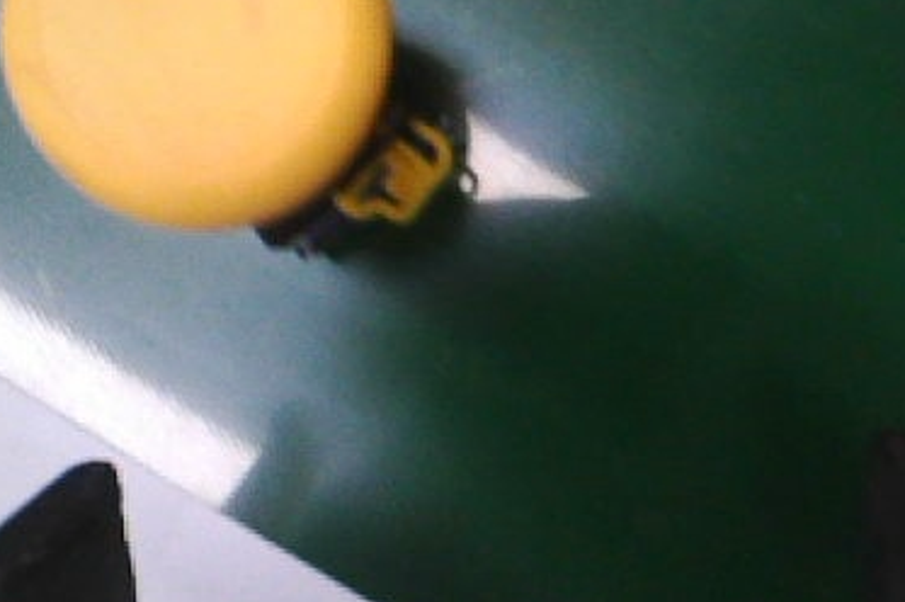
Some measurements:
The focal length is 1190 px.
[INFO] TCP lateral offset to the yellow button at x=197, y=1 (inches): 1.2 left
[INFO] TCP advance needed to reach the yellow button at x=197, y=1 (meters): 0.020
